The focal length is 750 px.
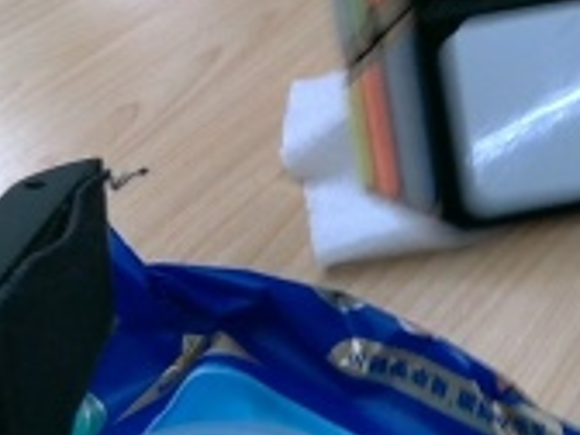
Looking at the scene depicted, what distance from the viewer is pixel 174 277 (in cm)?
19.0

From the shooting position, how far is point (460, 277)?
22.2cm

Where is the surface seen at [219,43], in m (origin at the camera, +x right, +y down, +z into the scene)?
(-0.032, -0.079, 0.339)

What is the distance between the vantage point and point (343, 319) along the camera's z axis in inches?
7.13

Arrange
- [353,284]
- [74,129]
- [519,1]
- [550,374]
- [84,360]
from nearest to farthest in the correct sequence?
[519,1]
[84,360]
[550,374]
[353,284]
[74,129]

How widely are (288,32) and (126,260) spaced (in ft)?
0.60

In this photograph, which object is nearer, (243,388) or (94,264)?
(94,264)

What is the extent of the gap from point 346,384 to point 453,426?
2.6 centimetres

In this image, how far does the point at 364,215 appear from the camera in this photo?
0.772 ft

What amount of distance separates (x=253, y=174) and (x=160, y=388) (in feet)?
0.33

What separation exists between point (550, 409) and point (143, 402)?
0.10 m

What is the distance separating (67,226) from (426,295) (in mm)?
149

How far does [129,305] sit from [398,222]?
0.281 feet

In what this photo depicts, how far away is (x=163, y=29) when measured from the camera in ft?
1.16

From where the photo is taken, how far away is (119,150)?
0.949 ft

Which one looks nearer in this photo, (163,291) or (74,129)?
(163,291)

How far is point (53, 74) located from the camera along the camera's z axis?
13.29 inches

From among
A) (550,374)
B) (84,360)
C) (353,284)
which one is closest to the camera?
(84,360)

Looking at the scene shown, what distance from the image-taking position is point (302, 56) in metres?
0.32

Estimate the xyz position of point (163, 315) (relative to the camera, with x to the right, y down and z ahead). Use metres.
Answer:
(-0.032, 0.025, 0.192)

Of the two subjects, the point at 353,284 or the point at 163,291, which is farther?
the point at 353,284

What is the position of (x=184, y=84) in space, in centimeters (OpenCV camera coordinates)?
(-4.5, -5.7, 31.7)

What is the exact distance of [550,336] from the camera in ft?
0.67
